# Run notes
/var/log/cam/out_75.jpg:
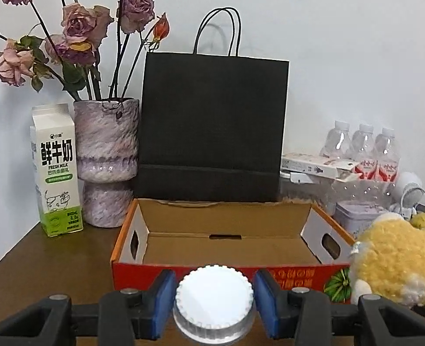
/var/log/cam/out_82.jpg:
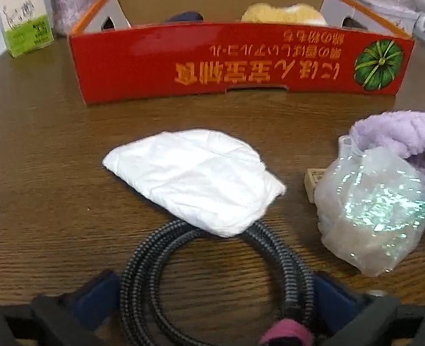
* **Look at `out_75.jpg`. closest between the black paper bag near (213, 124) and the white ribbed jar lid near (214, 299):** the white ribbed jar lid
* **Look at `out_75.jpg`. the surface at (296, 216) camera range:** 59.1 cm
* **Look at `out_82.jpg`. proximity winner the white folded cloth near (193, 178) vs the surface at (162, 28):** the white folded cloth near (193, 178)
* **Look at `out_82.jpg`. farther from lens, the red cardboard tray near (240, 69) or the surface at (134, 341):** the red cardboard tray near (240, 69)
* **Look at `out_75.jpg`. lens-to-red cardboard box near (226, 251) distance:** 53.6 cm
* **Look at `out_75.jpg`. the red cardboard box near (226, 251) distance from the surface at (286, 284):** 18.1 cm
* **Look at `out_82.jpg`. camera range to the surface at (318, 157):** 23.0 cm
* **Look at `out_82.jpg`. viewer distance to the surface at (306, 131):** 25.5 cm
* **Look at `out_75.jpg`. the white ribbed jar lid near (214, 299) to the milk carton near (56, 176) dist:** 48.4 cm
